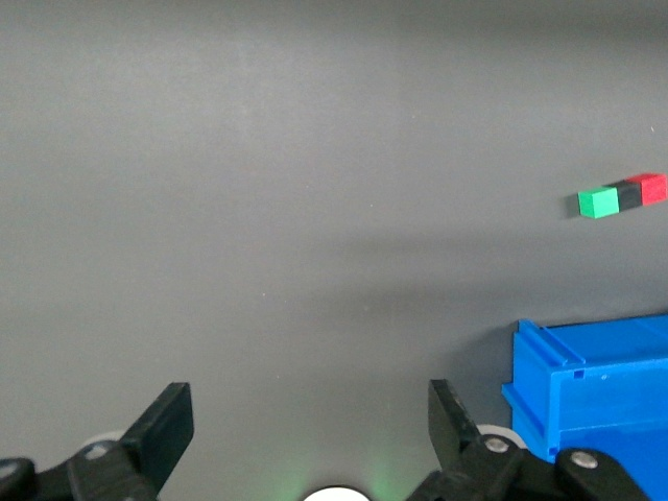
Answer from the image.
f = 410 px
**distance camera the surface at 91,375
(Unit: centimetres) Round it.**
65cm.

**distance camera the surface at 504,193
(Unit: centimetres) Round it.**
60cm.

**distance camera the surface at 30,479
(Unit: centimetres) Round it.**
10cm.

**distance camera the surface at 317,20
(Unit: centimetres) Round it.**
53cm.

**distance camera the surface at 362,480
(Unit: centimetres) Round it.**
72cm.

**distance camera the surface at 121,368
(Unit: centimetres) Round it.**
65cm.

